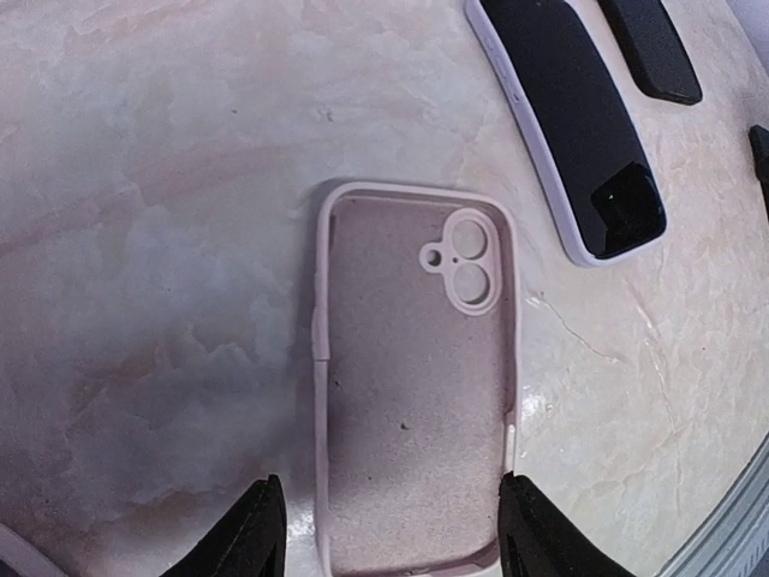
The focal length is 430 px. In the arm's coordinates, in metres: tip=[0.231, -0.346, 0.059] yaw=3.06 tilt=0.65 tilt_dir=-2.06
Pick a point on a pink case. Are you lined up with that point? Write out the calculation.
Pink case: pixel (415, 385)
Where the gripper would land if it went straight down: (348, 451)
Gap right in the picture ≈ 0.025 m
Gap up in the picture ≈ 0.023 m
Picture right, in the arm's axes = (cos(yaw), sin(yaw)) = (cos(3.06), sin(3.06)) = (-0.997, 0.082)
Picture up, in the arm's axes = (-sin(yaw), cos(yaw)) = (-0.082, -0.997)
Move = gap right · picture right + gap up · picture up = 0.025 · (-0.997, 0.082) + 0.023 · (-0.082, -0.997) = (-0.027, -0.021) m
New position = tip + move = (0.231, -0.346) + (-0.027, -0.021) = (0.204, -0.367) m
Length of the move = √((-0.027)² + (-0.021)²) = 0.034 m
Lined up (within 0.02 m)? 0.034 ≥ 0.02, so no
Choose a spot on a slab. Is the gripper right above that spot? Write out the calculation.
Slab: pixel (649, 49)
Where the gripper would land if it went straight down: (348, 451)
Gap right in the picture ≈ 0.193 m
Gap up in the picture ≈ 0.218 m
Picture right, in the arm's axes = (cos(yaw), sin(yaw)) = (cos(3.06), sin(3.06)) = (-0.997, 0.082)
Picture up, in the arm's axes = (-sin(yaw), cos(yaw)) = (-0.082, -0.997)
Move = gap right · picture right + gap up · picture up = 0.193 · (-0.997, 0.082) + 0.218 · (-0.082, -0.997) = (-0.210, -0.202) m
New position = tip + move = (0.231, -0.346) + (-0.210, -0.202) = (0.021, -0.548) m
Length of the move = √((-0.210)² + (-0.202)²) = 0.291 m
Lined up (within 0.02 m)? 0.291 ≥ 0.02, so no
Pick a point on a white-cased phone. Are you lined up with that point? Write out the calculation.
White-cased phone: pixel (571, 134)
Where the gripper would land if it went straight down: (348, 451)
Gap right in the picture ≈ 0.102 m
Gap up in the picture ≈ 0.131 m
Picture right, in the arm's axes = (cos(yaw), sin(yaw)) = (cos(3.06), sin(3.06)) = (-0.997, 0.082)
Picture up, in the arm's axes = (-sin(yaw), cos(yaw)) = (-0.082, -0.997)
Move = gap right · picture right + gap up · picture up = 0.102 · (-0.997, 0.082) + 0.131 · (-0.082, -0.997) = (-0.112, -0.122) m
New position = tip + move = (0.231, -0.346) + (-0.112, -0.122) = (0.119, -0.468) m
Length of the move = √((-0.112)² + (-0.122)²) = 0.166 m
Lined up (within 0.02 m)? 0.166 ≥ 0.02, so no
